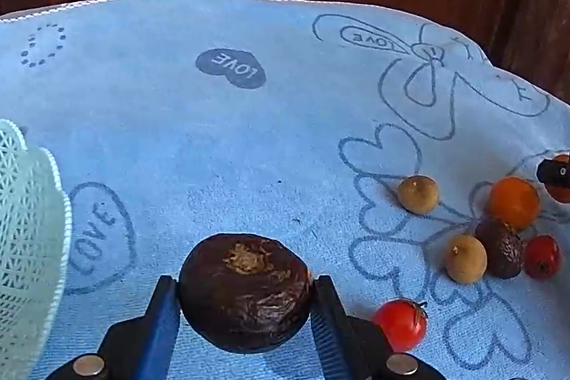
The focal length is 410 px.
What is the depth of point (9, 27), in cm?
40.5
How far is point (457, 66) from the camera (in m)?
0.435
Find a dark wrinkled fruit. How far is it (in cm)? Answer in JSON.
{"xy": [245, 292], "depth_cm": 10.7}
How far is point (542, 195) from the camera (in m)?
0.281
